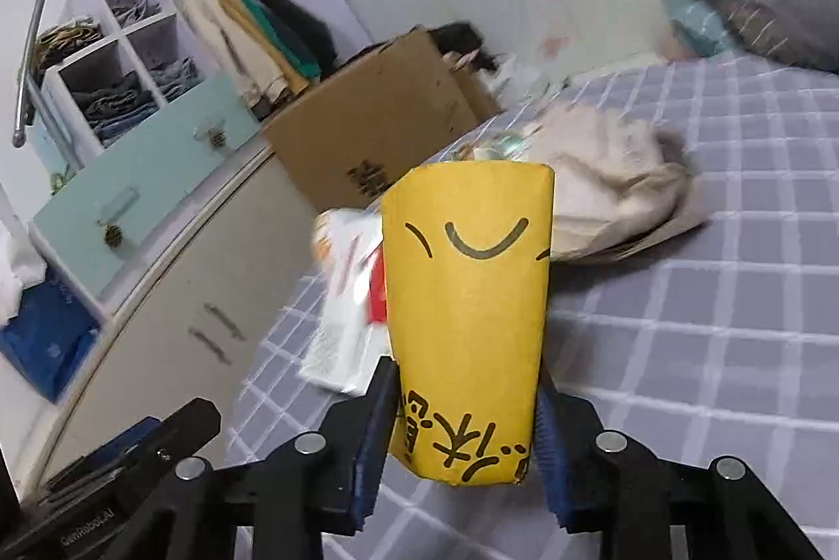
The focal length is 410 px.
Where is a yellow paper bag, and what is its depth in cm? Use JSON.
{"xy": [469, 319], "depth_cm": 9.9}
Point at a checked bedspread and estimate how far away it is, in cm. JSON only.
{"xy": [757, 385], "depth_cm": 11.9}
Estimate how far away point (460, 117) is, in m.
1.086
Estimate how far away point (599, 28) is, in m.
1.278
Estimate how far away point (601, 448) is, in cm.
7.5
